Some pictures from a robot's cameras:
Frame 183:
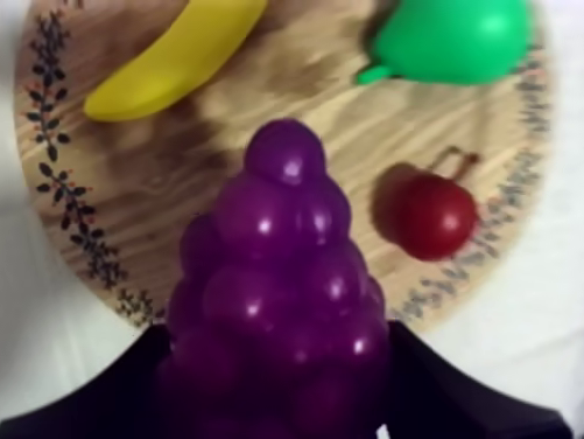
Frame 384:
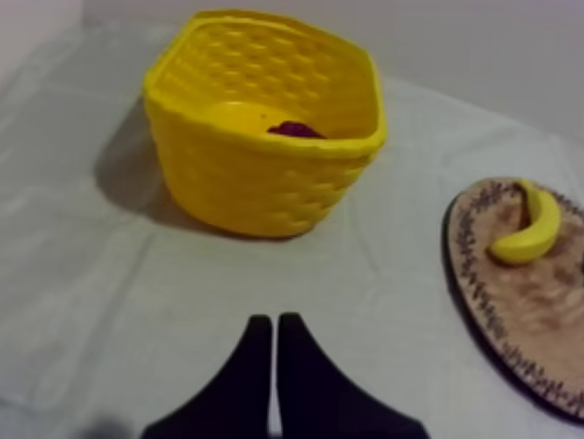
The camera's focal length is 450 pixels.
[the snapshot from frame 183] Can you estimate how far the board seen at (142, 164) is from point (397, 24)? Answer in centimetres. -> around 15.8 cm
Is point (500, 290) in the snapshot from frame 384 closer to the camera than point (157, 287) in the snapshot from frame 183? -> nope
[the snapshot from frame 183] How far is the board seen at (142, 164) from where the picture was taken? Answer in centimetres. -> around 24.3 cm
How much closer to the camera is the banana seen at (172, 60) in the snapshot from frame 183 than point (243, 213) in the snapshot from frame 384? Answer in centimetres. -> 15.2 cm
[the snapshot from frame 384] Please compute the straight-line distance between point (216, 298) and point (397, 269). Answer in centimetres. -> around 16.1 cm
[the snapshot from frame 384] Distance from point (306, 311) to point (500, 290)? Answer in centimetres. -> around 19.0 cm
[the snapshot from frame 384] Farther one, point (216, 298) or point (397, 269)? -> point (397, 269)
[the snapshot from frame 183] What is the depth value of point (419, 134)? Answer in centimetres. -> around 26.2 cm
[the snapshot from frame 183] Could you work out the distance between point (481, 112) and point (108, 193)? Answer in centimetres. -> around 23.2 cm
